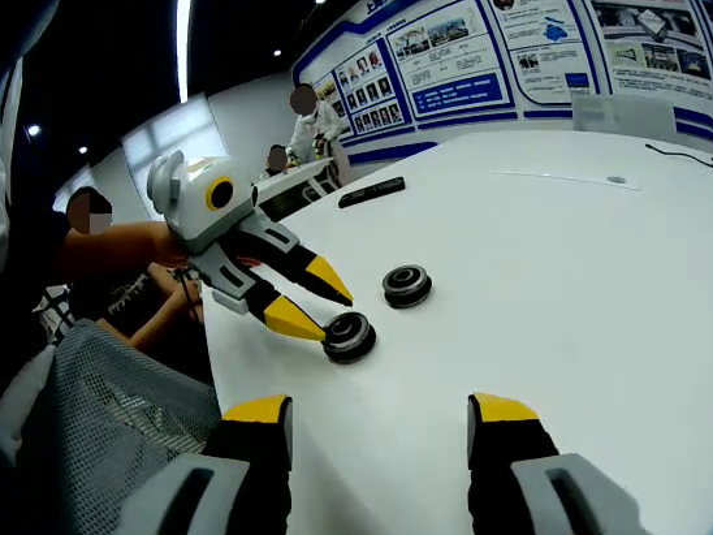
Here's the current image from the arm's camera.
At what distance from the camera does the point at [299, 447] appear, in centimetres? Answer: About 15.0 centimetres.
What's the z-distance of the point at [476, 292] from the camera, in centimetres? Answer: About 22.0 centimetres.
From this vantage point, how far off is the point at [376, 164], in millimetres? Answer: About 3289 millimetres.
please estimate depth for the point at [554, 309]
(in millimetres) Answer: About 166 millimetres.
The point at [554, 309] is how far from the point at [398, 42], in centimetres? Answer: About 284.3 centimetres.
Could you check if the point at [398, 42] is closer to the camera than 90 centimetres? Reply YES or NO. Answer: NO.
